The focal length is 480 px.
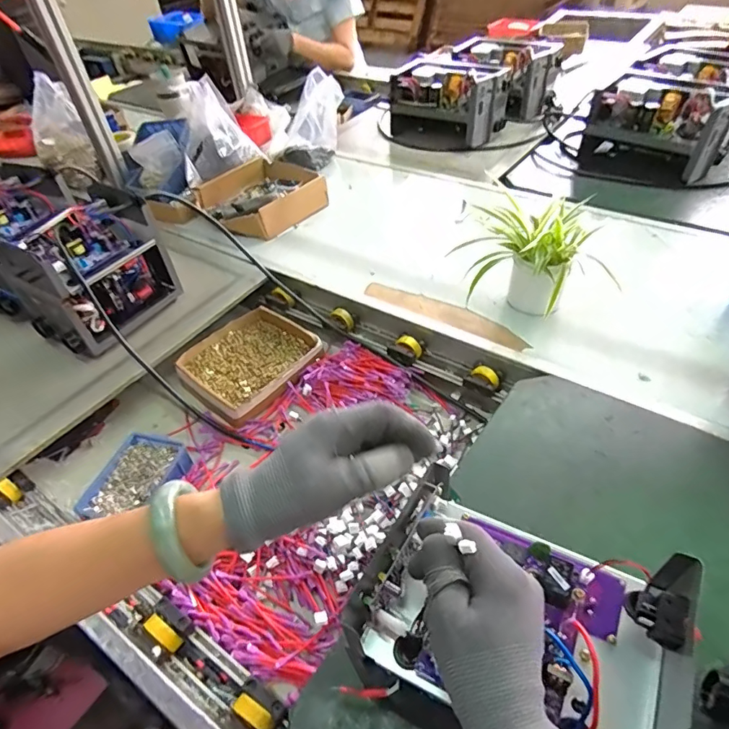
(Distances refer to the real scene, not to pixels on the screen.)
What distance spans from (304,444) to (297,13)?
207.7cm

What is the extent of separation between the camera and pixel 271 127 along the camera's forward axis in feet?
4.55

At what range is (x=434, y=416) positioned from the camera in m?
0.77

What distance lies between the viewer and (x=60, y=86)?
1.29 metres

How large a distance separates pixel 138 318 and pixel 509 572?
0.83m

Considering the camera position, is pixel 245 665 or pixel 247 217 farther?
pixel 247 217

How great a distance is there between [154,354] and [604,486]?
29.26 inches

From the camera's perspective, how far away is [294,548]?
0.61 metres

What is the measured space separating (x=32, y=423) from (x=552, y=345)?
0.84 metres

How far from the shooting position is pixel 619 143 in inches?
46.63

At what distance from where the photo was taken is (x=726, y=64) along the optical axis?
1255mm

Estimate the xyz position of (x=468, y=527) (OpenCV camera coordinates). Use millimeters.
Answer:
(69, 108, 306)

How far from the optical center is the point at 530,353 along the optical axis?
0.76m

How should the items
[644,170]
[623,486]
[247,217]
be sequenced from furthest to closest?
[644,170] > [247,217] > [623,486]

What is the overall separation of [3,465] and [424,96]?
1319mm

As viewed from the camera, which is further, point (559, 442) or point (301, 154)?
point (301, 154)

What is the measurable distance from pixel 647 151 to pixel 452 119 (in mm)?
510

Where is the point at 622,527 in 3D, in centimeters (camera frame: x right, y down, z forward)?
(30.2, 19.1, 54.1)

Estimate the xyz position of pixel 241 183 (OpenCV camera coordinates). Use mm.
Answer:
(-309, -450, 1248)

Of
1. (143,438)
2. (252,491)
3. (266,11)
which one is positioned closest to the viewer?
(252,491)

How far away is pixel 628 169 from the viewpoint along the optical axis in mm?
1210

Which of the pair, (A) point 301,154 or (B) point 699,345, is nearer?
(B) point 699,345

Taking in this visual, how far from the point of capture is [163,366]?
897 millimetres
